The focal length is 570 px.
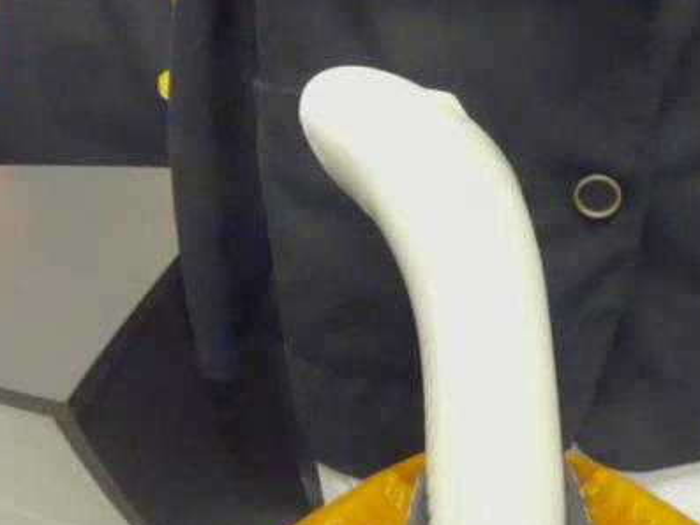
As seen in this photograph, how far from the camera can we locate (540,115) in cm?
22.5

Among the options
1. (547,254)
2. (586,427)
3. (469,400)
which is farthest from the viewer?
(586,427)

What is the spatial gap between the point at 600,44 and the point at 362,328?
184mm

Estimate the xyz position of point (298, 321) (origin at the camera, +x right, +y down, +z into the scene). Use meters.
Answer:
(-0.025, 0.032, 0.272)

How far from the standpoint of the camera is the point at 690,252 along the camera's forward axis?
241mm

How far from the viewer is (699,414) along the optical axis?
268 mm

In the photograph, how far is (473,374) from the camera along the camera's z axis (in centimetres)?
11.6

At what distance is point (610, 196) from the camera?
0.755ft

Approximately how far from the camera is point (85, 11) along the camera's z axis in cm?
71.3

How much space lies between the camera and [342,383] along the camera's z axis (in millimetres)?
283

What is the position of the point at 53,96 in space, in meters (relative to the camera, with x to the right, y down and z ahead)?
(-0.505, -0.287, 0.792)

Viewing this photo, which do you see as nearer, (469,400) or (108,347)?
(469,400)

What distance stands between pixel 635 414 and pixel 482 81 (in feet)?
0.72

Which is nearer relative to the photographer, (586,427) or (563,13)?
(563,13)

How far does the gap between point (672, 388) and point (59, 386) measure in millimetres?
317

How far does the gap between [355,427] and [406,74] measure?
7.97 inches

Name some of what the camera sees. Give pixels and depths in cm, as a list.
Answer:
- white garment steamer (459, 295): 12.2 cm

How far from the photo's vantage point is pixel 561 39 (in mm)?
211
